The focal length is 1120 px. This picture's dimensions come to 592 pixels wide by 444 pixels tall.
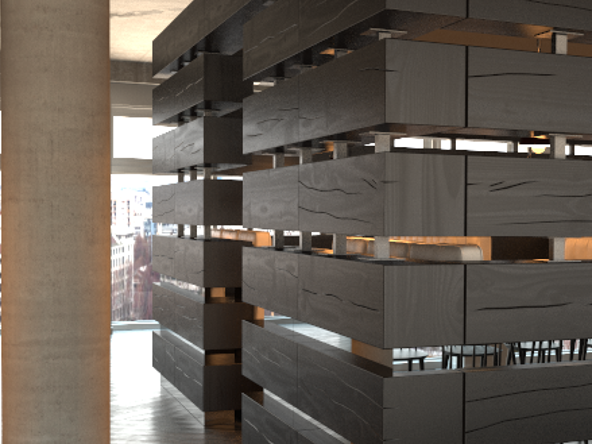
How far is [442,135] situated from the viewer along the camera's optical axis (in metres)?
10.1

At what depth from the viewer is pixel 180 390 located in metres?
8.41

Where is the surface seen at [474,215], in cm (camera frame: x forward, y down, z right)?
(400, -3, 61)

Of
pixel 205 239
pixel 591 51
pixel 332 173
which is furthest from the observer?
pixel 591 51

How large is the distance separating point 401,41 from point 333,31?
0.67 metres

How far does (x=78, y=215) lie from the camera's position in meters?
6.28

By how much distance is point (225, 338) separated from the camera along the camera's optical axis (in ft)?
24.7

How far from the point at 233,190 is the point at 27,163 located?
155 cm

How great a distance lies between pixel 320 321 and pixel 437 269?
89 cm

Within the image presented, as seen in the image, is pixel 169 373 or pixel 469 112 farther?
pixel 169 373

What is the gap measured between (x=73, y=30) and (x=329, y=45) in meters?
1.86

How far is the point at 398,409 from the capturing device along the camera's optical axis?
395 cm

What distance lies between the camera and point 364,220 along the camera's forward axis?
164 inches

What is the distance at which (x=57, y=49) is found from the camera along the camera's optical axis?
6242 mm

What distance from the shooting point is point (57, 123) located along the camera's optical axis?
20.5ft

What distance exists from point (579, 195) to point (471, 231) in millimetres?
451

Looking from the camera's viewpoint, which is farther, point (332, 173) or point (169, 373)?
point (169, 373)

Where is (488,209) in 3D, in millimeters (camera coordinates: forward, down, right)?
(4019, -46, 668)

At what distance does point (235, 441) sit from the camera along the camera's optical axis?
7184mm

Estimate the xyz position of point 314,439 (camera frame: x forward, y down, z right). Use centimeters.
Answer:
(491, 91, 9)

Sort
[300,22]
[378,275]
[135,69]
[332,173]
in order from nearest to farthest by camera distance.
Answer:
[378,275], [332,173], [300,22], [135,69]

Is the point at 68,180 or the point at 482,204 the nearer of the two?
the point at 482,204

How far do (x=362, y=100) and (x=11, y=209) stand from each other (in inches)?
105
